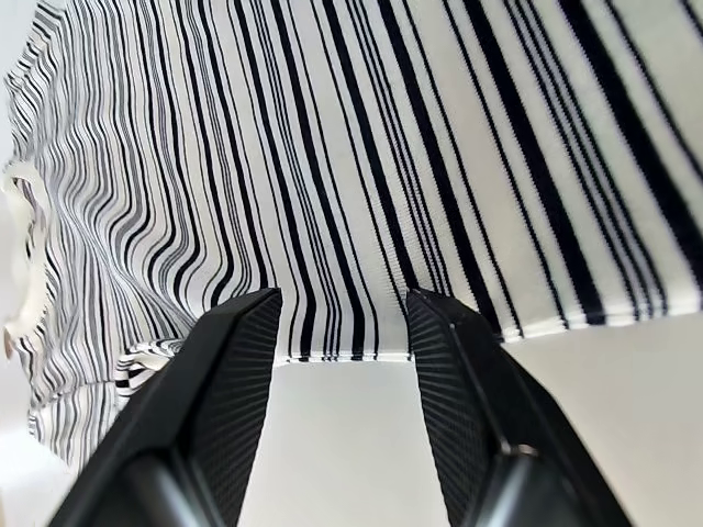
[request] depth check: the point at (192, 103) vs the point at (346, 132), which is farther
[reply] The point at (192, 103).
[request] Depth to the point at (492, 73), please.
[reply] Around 8.5 cm.
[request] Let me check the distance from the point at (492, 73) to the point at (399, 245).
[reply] Around 5.0 cm.
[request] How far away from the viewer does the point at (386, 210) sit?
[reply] Around 10.2 cm.
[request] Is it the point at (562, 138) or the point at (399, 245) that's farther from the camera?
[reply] The point at (399, 245).
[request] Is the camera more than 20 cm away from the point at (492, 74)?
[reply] Nope.
